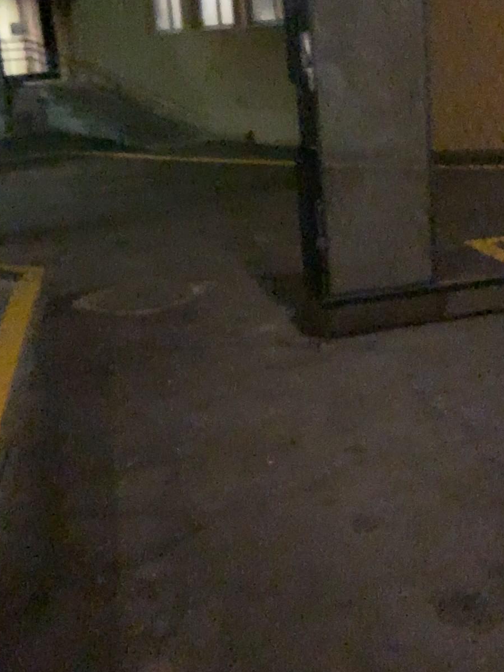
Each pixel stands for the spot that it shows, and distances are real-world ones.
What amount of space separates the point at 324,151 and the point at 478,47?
98cm

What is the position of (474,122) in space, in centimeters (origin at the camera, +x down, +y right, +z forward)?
(-111, 117, 457)

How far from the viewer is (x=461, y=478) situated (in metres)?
3.13

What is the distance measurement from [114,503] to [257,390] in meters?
1.06

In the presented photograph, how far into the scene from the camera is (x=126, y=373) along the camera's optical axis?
14.5ft

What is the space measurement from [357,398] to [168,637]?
1649mm

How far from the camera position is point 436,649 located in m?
2.31

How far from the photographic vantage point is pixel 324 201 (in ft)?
14.7

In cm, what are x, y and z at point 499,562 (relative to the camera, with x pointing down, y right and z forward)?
(65, 71, 264)

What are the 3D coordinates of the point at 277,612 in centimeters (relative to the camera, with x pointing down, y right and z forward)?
(75, 7, 252)

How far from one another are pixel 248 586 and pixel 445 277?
101 inches

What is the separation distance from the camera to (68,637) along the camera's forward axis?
2.51 metres

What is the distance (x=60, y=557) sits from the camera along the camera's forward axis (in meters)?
2.90

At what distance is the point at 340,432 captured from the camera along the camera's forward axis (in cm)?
358

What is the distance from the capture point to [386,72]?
4309mm

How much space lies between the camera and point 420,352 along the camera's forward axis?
14.2 feet
